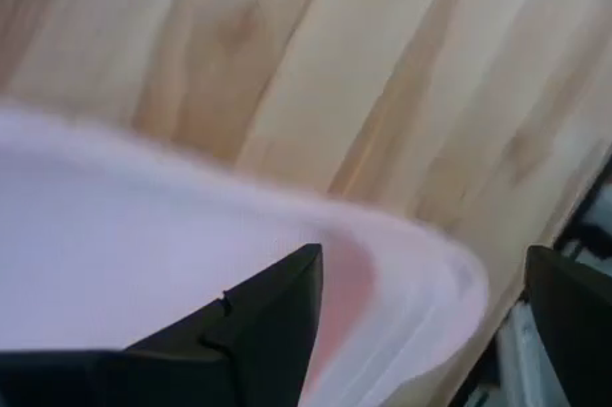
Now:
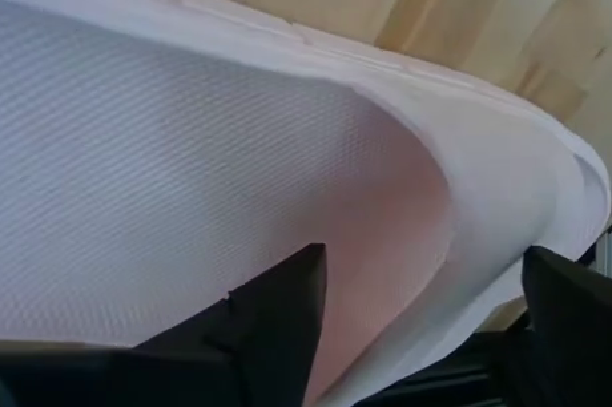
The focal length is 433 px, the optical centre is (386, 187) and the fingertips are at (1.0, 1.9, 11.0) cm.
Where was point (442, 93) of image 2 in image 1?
[374, 220]
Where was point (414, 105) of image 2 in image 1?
[360, 229]
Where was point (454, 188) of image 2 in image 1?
[379, 276]
